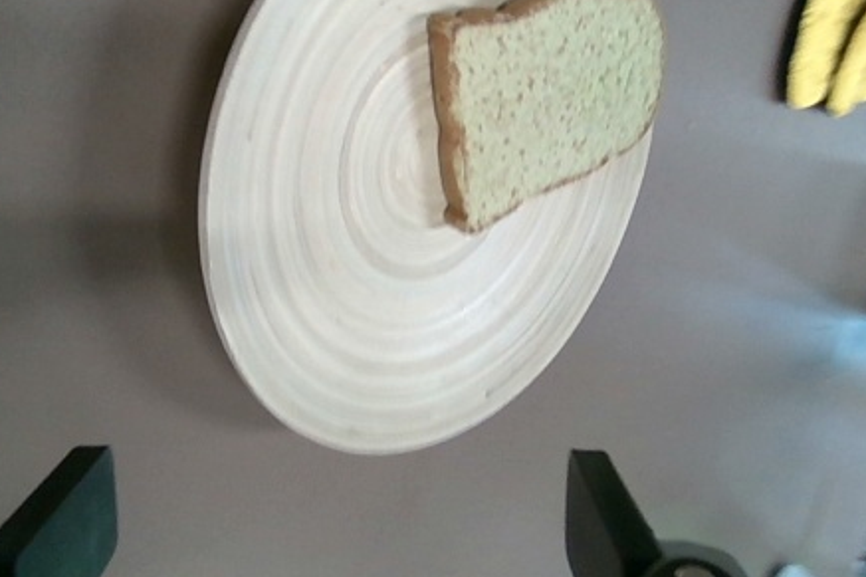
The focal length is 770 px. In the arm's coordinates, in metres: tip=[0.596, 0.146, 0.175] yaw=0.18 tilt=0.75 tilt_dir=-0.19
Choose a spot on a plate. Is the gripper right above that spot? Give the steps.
Plate: pixel (379, 326)
Spot straight below the gripper: (50, 251)
Gap right in the image: about 0.150 m
Gap up in the image: about -0.080 m
Image right, in the arm's axes = (cos(yaw), sin(yaw)) = (cos(0.18), sin(0.18)) = (0.984, 0.179)
Image up, in the arm's axes = (-sin(yaw), cos(yaw)) = (-0.179, 0.984)
Move = gap right * image right + gap up * image up = 0.150 * (0.984, 0.179) + (-0.080) * (-0.179, 0.984) = (0.162, -0.052) m
New position = tip + move = (0.596, 0.146) + (0.162, -0.052) = (0.758, 0.094) m
Distance to move = sqrt(0.162^2 + (-0.052)^2) = 0.170 m
Lined up (within 0.02 m)? 0.170 >= 0.02, so no
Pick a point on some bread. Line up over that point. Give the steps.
Bread: pixel (547, 82)
Spot straight below the gripper: (50, 251)
Gap right in the image: about 0.248 m
Gap up in the image: about 0.038 m
Image right, in the arm's axes = (cos(yaw), sin(yaw)) = (cos(0.18), sin(0.18)) = (0.984, 0.179)
Image up, in the arm's axes = (-sin(yaw), cos(yaw)) = (-0.179, 0.984)
Move = gap right * image right + gap up * image up = 0.248 * (0.984, 0.179) + 0.038 * (-0.179, 0.984) = (0.237, 0.082) m
New position = tip + move = (0.596, 0.146) + (0.237, 0.082) = (0.833, 0.228) m
Distance to move = sqrt(0.237^2 + 0.082^2) = 0.251 m
Already lined up (within 0.02 m)? 0.251 >= 0.02, so no
